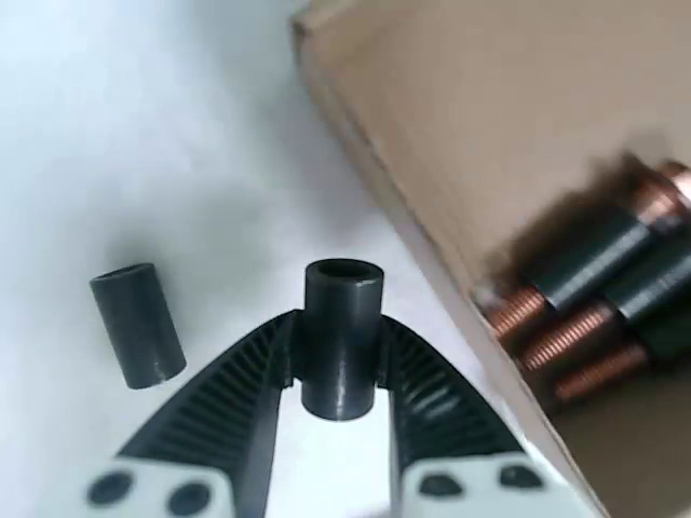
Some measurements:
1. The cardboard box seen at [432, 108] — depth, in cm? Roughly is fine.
14 centimeters
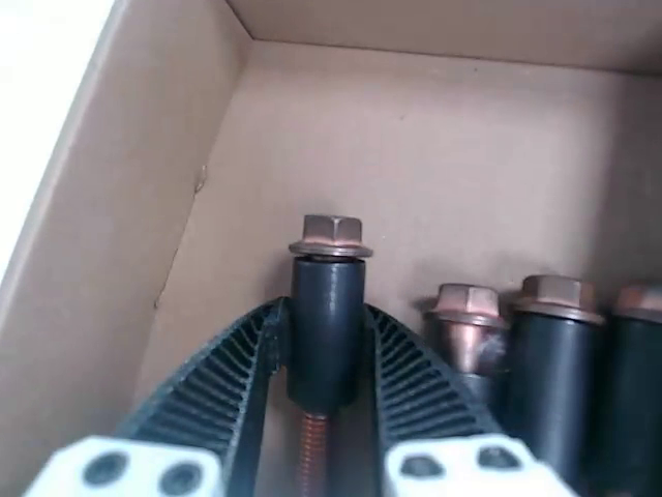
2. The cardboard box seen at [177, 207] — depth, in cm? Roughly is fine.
17 centimeters
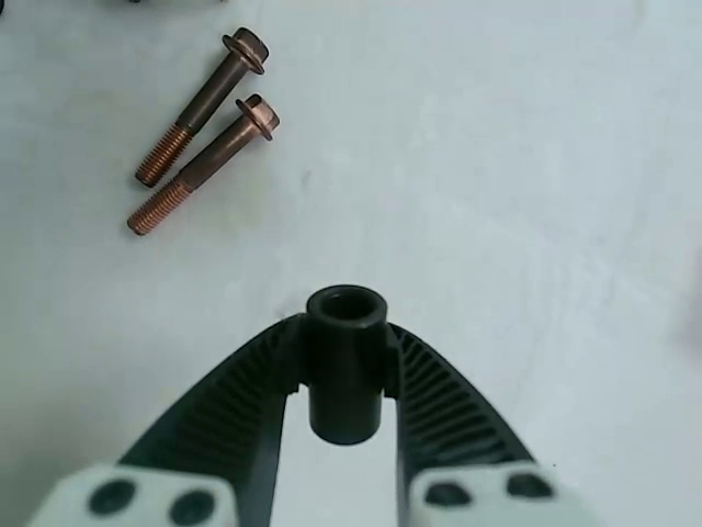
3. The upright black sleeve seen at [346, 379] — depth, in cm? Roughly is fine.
13 centimeters
